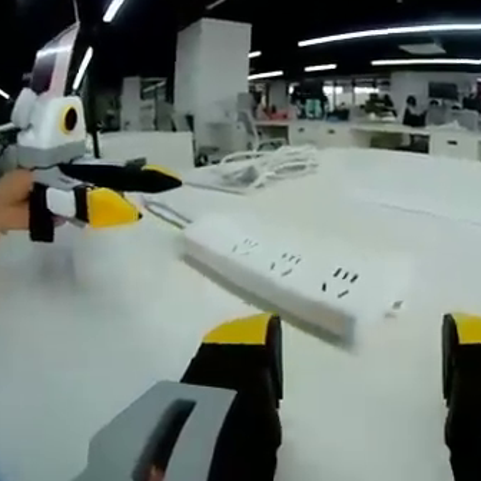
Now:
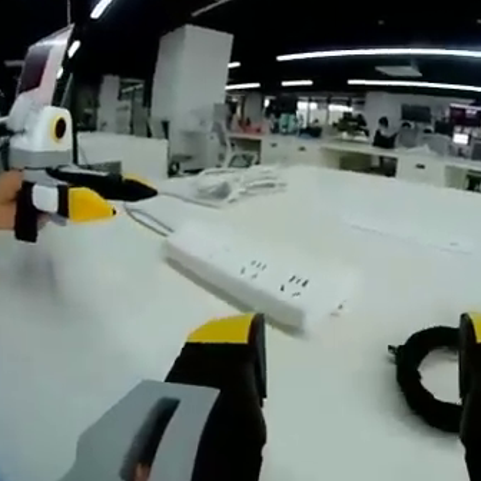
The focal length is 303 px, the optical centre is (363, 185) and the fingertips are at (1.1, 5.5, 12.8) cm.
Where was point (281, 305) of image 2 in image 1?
[316, 305]
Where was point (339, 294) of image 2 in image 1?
[392, 289]
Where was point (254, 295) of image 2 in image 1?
[281, 294]
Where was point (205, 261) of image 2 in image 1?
[225, 256]
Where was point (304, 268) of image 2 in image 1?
[348, 260]
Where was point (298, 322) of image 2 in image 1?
[345, 326]
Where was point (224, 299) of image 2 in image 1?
[244, 299]
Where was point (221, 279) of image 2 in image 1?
[243, 277]
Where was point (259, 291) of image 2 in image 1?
[288, 289]
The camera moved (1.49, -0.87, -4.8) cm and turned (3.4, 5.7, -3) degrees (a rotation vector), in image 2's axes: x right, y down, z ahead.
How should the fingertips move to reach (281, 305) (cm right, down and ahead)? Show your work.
Same point in image 1: (316, 305)
Lens distortion: too large to triangulate
Depth by eye ~ 21.3 cm
Right of the camera ~ -6.3 cm
Down from the camera ~ 9.2 cm
Offset = (right, down, depth) - fingertips = (-6.3, 9.2, 21.3) - (1.1, 5.5, 12.8) = (-7.4, 3.7, 8.5) cm
Between the fingers? no
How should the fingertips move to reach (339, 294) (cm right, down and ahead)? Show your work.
Same point in image 1: (392, 289)
Lens distortion: too large to triangulate
Depth by eye ~ 25.8 cm
Right of the camera ~ -2.1 cm
Down from the camera ~ 9.7 cm
Offset = (right, down, depth) - fingertips = (-2.1, 9.7, 25.8) - (1.1, 5.5, 12.8) = (-3.2, 4.2, 13.0) cm
Between the fingers? no
